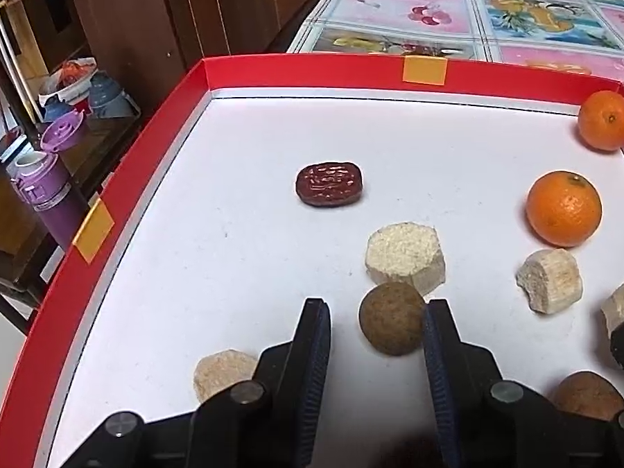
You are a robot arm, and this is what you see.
Operator: To close the gap between the wrinkled dark date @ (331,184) and the orange fruit @ (561,202) by moving only the wrinkled dark date, which way should the arm slide it in the image, left or right?
A. left
B. right
Robot: B. right
Operator: Which side of the orange fruit @ (561,202) is the wrinkled dark date not on, left or right?
A. right
B. left
Robot: A. right
